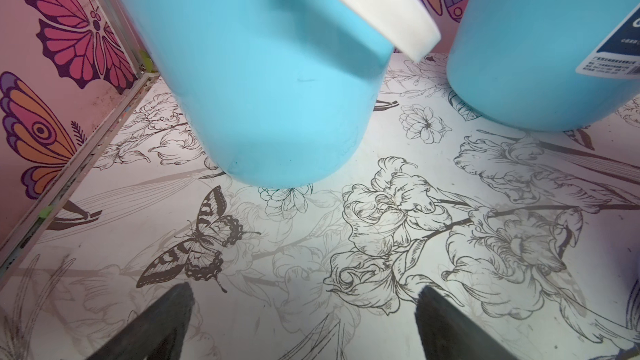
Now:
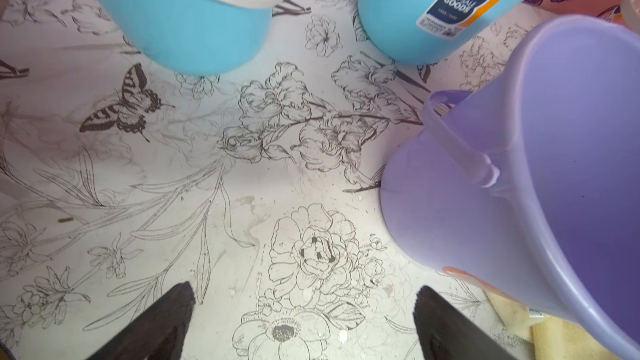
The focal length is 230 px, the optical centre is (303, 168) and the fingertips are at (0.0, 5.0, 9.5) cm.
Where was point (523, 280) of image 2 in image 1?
out of view
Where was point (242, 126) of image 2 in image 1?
[356, 250]
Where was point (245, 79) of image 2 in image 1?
[345, 184]
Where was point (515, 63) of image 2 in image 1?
out of view
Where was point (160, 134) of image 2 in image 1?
[242, 278]
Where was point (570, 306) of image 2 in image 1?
out of view
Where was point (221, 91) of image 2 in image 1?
[318, 204]
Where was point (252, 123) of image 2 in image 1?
[370, 243]
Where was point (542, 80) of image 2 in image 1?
out of view
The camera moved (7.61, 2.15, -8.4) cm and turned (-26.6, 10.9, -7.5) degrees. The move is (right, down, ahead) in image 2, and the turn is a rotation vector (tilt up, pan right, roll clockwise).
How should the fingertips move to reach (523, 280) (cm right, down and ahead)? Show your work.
In image 1: out of view, so can't triangulate
Estimated depth ≈ 13.6 cm
Right of the camera ≈ 13.1 cm
Down from the camera ≈ 6.2 cm
From the fingertips = (right, down, depth) - fingertips = (13.1, 6.2, 13.6) - (0.0, 5.0, 9.5) = (13.1, 1.2, 4.1) cm
Between the fingers? no
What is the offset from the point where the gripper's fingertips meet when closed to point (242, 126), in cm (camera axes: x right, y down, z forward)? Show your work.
In image 1: (356, 250)
Lens distortion: small
Without the rotation = (356, 250) rotated by (26.6, -10.9, 7.5) degrees = (306, 142)
Shift in x = 306 - 242 = 64 px
Pixels from centre = 306 - 303 = 3 px
Depth = (focal length × move right - pixels from centre × move ahead) / shift = (230 × 7.61 - 3 × (-8.4)) / 64 = (1750.3 - (-25.2)) / 64 = 1775.5 / 64 = 27.7 cm
Right of the camera ≈ -7.4 cm
Down from the camera ≈ -4.7 cm
From the fingertips = (right, down, depth) - fingertips = (-7.4, -4.7, 27.7) - (0.0, 5.0, 9.5) = (-7.4, -9.7, 18.2) cm
Between the fingers? no
